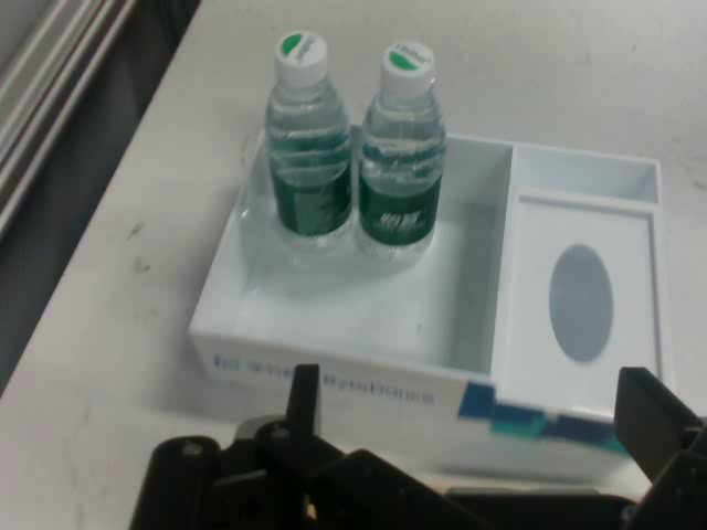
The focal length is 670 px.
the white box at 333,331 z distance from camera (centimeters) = 50.0
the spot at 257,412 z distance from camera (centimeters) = 46.8
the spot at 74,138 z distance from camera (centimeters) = 86.3
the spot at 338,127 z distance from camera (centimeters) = 44.3
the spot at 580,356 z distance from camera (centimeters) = 41.3
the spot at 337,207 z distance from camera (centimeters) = 49.0
